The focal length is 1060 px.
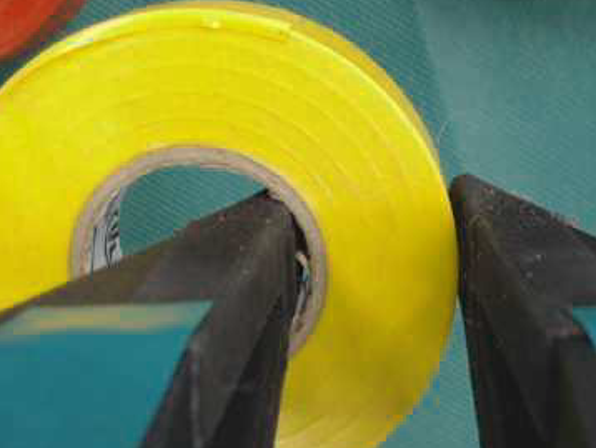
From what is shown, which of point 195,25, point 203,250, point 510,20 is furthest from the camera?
point 510,20

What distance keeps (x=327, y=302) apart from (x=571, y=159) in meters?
0.105

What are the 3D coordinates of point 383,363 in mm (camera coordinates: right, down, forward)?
(12, 20, 154)

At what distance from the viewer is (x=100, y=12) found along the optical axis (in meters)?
0.236

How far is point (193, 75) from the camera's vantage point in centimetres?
14.0

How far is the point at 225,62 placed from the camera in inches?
5.47

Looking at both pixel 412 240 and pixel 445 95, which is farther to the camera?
pixel 445 95

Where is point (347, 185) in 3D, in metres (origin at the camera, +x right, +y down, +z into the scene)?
(0.007, -0.005, 0.144)

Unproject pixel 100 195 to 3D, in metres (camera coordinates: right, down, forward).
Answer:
(-0.027, -0.004, 0.147)

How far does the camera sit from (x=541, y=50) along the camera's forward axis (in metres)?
0.231

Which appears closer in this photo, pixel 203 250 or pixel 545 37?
pixel 203 250

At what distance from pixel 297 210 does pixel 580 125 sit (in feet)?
0.360

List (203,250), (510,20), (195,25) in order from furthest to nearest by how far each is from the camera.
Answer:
(510,20) → (195,25) → (203,250)

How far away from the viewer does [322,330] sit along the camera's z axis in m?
0.152

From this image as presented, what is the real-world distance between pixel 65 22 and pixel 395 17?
7.1 cm

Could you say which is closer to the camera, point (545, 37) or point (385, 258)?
point (385, 258)

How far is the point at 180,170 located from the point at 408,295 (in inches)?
4.05

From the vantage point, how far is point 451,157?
237 mm

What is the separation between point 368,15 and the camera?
0.232 meters

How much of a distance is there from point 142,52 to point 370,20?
0.102m

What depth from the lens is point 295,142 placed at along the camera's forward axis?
14.2 cm

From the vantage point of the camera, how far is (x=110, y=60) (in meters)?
0.140

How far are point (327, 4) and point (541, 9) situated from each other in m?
0.047
